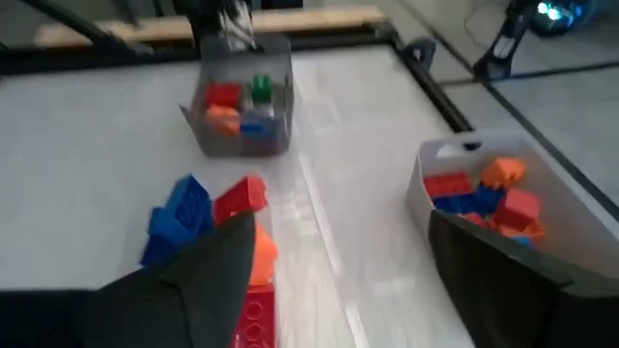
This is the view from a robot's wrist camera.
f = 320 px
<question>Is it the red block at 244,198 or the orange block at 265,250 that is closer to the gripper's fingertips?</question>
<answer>the orange block</answer>
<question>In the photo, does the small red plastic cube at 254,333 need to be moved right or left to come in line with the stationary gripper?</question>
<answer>right</answer>
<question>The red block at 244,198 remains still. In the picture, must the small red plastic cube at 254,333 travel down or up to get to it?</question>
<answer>up</answer>
